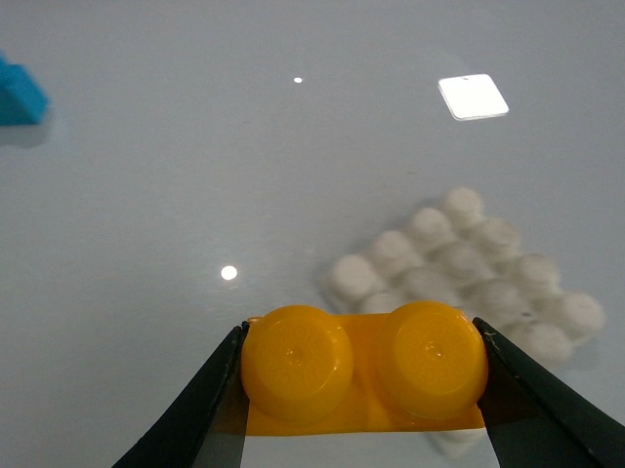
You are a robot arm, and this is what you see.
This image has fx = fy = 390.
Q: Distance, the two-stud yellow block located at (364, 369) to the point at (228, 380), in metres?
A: 0.034 m.
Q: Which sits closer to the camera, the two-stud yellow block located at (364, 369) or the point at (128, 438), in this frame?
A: The two-stud yellow block located at (364, 369).
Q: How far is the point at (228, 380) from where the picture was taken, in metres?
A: 0.077 m.
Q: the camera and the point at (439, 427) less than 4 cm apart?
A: No.
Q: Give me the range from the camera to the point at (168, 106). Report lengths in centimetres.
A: 36.7 cm.
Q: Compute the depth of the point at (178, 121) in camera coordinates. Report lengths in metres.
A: 0.357 m.
